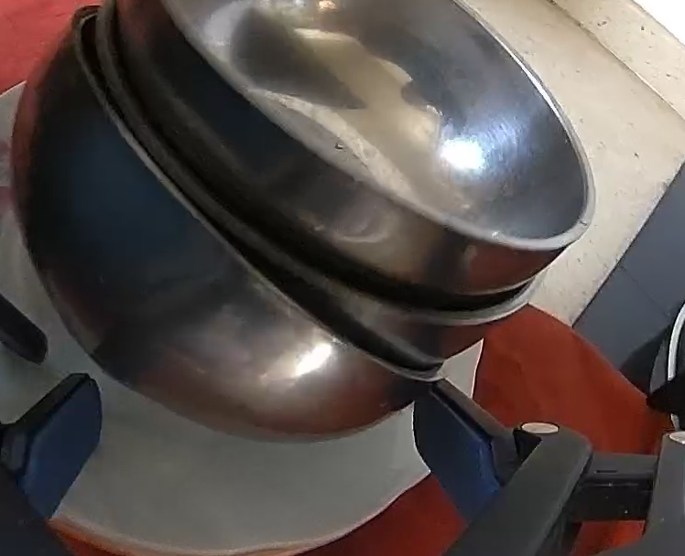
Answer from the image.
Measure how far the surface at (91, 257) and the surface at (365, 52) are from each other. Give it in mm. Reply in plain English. The surface at (365, 52) lies at a distance from the surface at (91, 257) of about 75 millimetres.
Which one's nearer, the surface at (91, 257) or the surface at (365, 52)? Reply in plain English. Between the surface at (91, 257) and the surface at (365, 52), the one closer to the camera is the surface at (91, 257).
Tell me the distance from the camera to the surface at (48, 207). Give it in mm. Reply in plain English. The surface at (48, 207) appears at a camera distance of 102 millimetres.
